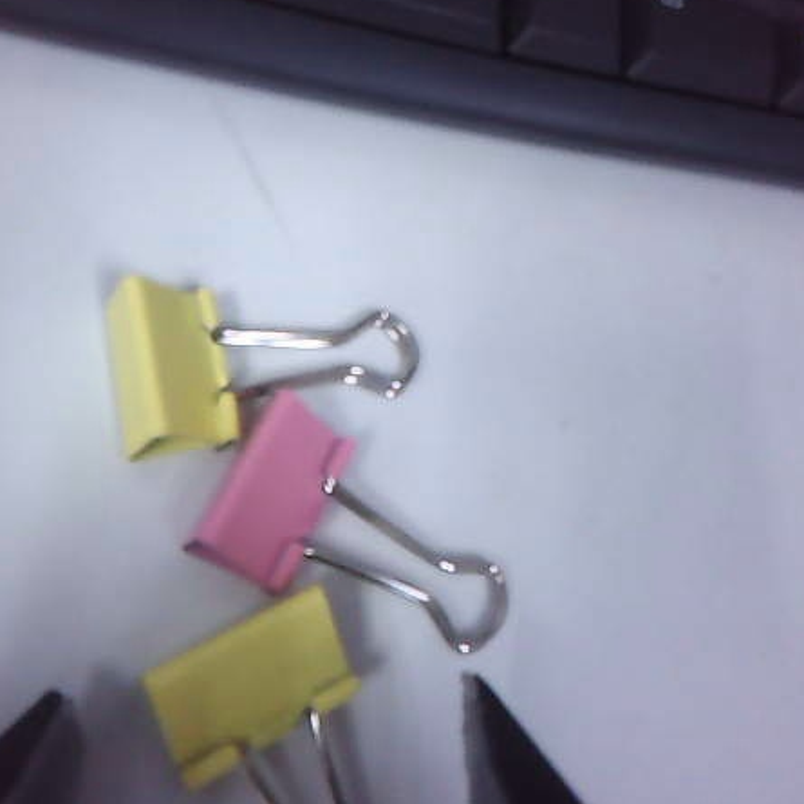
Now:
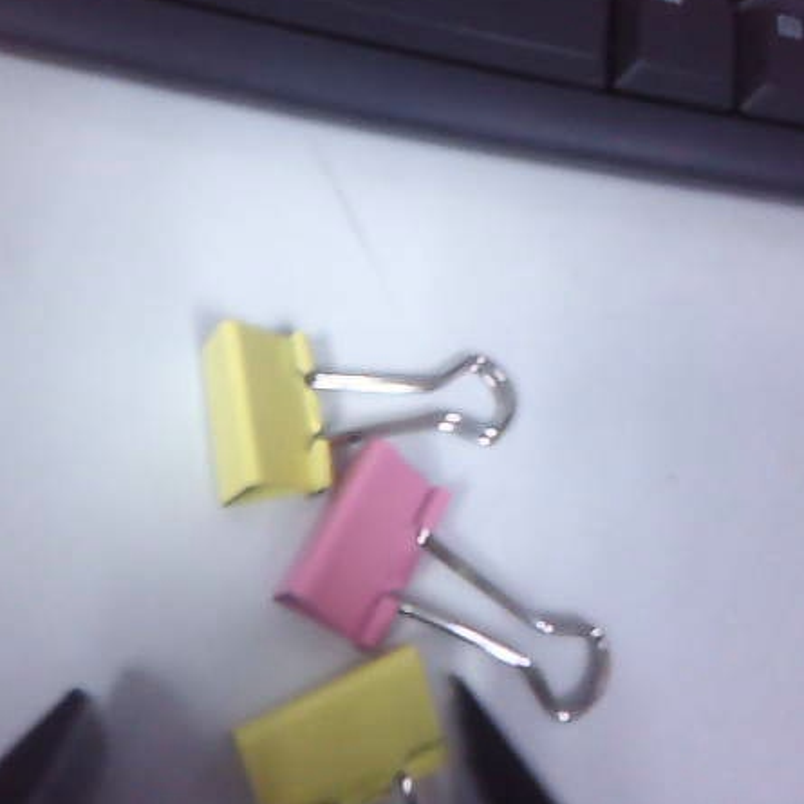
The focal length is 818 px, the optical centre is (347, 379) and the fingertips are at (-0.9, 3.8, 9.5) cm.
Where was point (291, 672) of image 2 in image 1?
[201, 617]
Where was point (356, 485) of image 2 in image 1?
[264, 436]
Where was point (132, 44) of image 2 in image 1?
out of view
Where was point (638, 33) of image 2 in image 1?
[531, 0]
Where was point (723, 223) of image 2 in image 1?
[614, 185]
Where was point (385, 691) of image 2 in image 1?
[292, 630]
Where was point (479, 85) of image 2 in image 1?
[379, 47]
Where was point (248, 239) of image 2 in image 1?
[152, 197]
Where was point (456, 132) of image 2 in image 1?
[357, 93]
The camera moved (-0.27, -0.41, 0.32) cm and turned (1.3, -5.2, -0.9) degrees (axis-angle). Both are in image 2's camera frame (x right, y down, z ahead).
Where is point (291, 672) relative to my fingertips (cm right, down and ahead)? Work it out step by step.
Same point in image 1: (201, 617)
Lens distortion: small
With the camera's turn undone = (201, 617) rotated by (-1.3, 5.2, 0.9) degrees = (272, 633)
Shift in y = 633 - 672 = -39 px
Pixels from centre = 633 - 379 = 254 px
Depth = (focal length × move down - pixels from centre × move ahead) / shift = (818 × (-0.41) - 254 × 0.32) / (-39) = (-335.38 - 81.28) / (-39) = -416.66 / (-39) = 10.7 cm
Right of the camera = (x - centre x) × depth / focal length = (291 - 347) × 10.7 / 818 = -0.7 cm
Down from the camera = (y - centre y) × depth / focal length = (672 - 379) × 10.7 / 818 = 3.8 cm
From the fingertips = (right, down, depth) - fingertips = (-0.7, 3.8, 10.7) - (-0.9, 3.8, 9.5) = (0.2, 0.0, 1.2) cm
Between the fingers? maybe
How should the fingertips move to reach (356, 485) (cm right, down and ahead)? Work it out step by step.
Same point in image 1: (264, 436)
Lens distortion: small
With the camera's turn undone = (264, 436) rotated by (-1.3, 5.2, 0.9) degrees = (337, 454)
Shift in y = 454 - 485 = -31 px
Pixels from centre = 454 - 379 = 75 px
Depth = (focal length × move down - pixels from centre × move ahead) / shift = (818 × (-0.41) - 75 × 0.32) / (-31) = (-335.38 - 24) / (-31) = -359.38 / (-31) = 11.6 cm
Right of the camera = (x - centre x) × depth / focal length = (356 - 347) × 11.6 / 818 = 0.1 cm
Down from the camera = (y - centre y) × depth / focal length = (485 - 379) × 11.6 / 818 = 1.5 cm
From the fingertips = (right, down, depth) - fingertips = (0.1, 1.5, 11.6) - (-0.9, 3.8, 9.5) = (1.0, -2.3, 2.1) cm
Between the fingers? no
